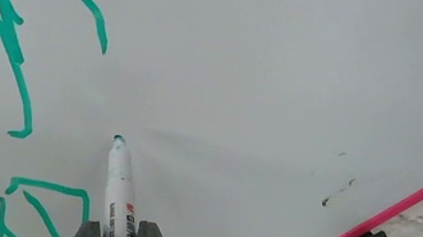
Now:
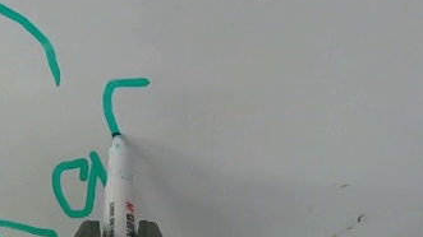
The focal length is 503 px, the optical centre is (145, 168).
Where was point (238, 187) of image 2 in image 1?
[254, 152]
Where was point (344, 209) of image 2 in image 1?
[340, 173]
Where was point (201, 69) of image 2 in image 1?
[235, 44]
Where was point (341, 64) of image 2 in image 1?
[352, 46]
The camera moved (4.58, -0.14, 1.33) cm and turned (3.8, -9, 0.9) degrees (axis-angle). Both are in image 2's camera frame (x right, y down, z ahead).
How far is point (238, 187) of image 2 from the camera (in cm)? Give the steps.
Same point in image 1: (254, 152)
Lens distortion: small
Without the rotation = (254, 152) rotated by (-3.8, 9, -0.9) degrees = (340, 183)
Parallax in x = 340 − 238 = 102 px
Pixels from centre = 340 − 145 = 195 px
Depth = (focal length × move right − pixels from centre × move ahead) ÷ parallax = (503 × 4.58 − 195 × 1.33) ÷ 102 = (2303.74 − 259.35) ÷ 102 = 2044.39 ÷ 102 = 20.0 cm
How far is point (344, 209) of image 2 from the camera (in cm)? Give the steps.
Same point in image 1: (340, 173)
Lens distortion: small
Without the rotation = (340, 173) rotated by (-3.8, 9, -0.9) degrees = (439, 204)
Parallax in x = 439 − 344 = 95 px
Pixels from centre = 439 − 145 = 294 px
Depth = (focal length × move right − pixels from centre × move ahead) ÷ parallax = (503 × 4.58 − 294 × 1.33) ÷ 95 = (2303.74 − 391.02) ÷ 95 = 1912.72 ÷ 95 = 20.1 cm
